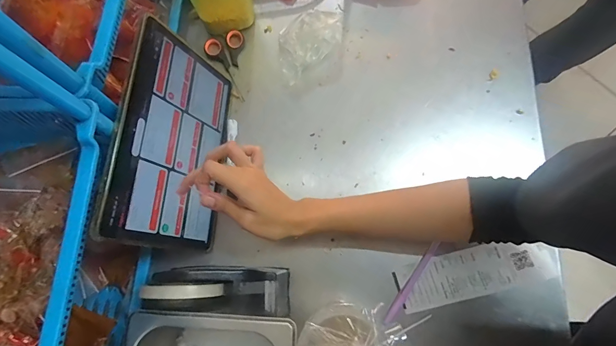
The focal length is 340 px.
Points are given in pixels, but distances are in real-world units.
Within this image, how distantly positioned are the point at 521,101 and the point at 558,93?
110.3 cm

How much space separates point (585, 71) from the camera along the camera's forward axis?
133.4 cm

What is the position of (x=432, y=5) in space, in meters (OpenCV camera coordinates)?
(0.189, -0.254, 0.527)

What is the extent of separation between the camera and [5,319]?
293mm

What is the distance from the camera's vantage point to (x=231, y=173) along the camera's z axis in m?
0.37

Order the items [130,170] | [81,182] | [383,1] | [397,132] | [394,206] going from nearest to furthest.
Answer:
1. [81,182]
2. [130,170]
3. [394,206]
4. [397,132]
5. [383,1]

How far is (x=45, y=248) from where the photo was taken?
31.8 cm

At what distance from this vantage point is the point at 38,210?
0.32 metres

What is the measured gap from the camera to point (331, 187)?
1.557 feet

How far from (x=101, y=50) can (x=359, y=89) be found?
0.33m

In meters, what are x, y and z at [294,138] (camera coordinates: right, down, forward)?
(-0.021, -0.051, 0.502)

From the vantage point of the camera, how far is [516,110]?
489mm

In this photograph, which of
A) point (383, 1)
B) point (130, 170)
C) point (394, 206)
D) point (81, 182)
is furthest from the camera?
point (383, 1)

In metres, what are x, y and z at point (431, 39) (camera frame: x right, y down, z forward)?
(0.183, -0.199, 0.516)

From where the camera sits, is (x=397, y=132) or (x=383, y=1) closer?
(x=397, y=132)

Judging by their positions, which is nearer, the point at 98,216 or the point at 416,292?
the point at 98,216

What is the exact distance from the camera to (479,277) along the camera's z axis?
43.1 cm

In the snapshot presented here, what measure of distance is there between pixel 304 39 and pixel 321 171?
0.650ft

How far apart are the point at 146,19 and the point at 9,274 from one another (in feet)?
0.96

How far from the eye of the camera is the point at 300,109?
1.674ft

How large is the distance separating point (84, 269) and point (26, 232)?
0.448 feet

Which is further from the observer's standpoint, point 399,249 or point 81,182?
point 399,249

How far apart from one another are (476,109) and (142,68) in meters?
0.44
